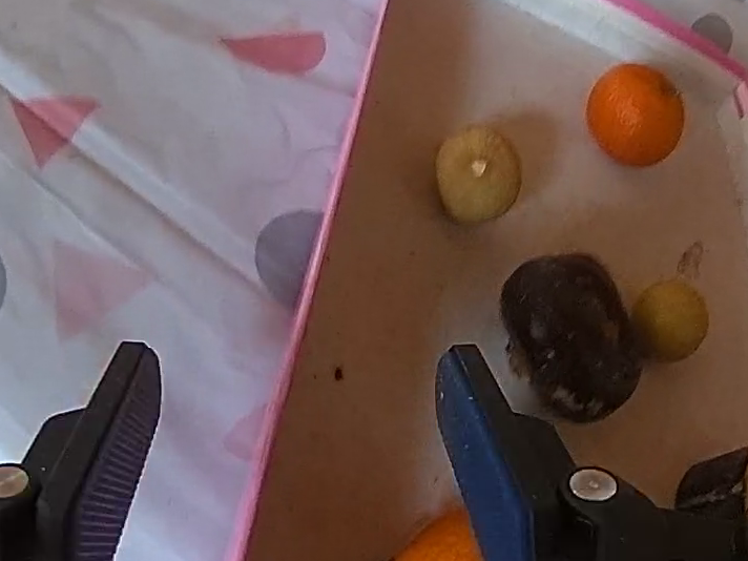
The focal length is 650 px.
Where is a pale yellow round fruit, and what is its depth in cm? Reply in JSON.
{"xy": [477, 172], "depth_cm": 17.8}
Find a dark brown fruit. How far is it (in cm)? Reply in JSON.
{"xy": [569, 333], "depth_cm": 14.3}
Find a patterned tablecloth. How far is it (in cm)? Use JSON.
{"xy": [7, 44], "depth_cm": 18.7}
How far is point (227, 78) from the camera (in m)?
0.20
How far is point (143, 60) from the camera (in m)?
0.20
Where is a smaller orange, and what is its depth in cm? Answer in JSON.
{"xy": [635, 115], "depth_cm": 21.0}
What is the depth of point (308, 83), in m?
0.21
